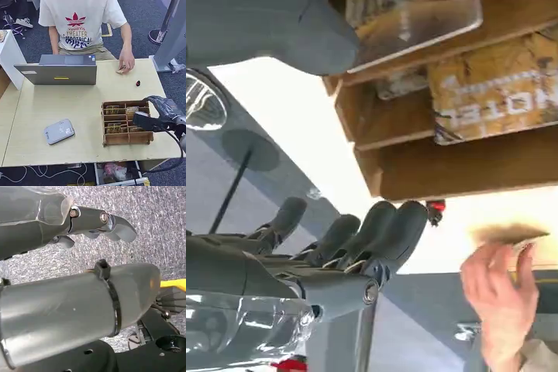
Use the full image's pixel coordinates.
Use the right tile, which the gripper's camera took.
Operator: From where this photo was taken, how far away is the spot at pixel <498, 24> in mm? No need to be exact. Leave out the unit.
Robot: 140
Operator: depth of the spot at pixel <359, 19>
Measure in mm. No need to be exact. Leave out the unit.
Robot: 141
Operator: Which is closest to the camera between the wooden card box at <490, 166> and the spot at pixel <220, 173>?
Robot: wooden card box at <490, 166>
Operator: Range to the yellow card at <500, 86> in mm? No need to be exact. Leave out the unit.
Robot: 142
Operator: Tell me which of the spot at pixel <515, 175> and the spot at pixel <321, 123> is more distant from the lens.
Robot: spot at pixel <321, 123>
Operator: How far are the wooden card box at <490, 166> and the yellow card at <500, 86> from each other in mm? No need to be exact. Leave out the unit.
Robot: 38
